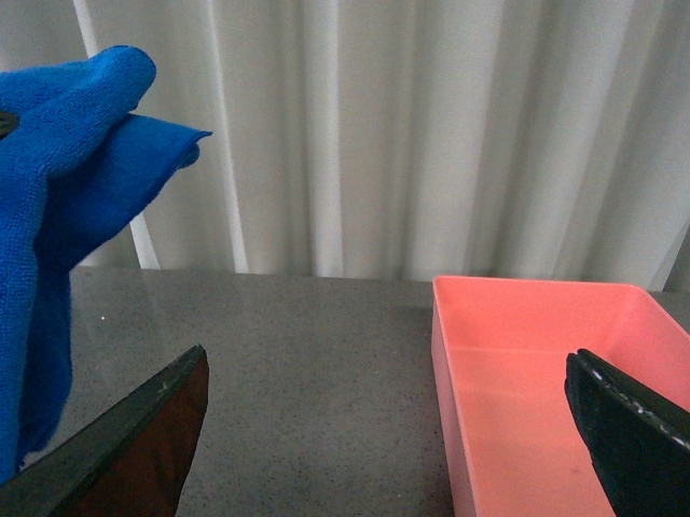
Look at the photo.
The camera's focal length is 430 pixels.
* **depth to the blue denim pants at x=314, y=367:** not in this picture
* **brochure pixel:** can't see any brochure
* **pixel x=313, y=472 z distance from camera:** 40.2 cm
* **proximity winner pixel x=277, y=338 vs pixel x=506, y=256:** pixel x=277, y=338
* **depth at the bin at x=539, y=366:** 51.8 cm
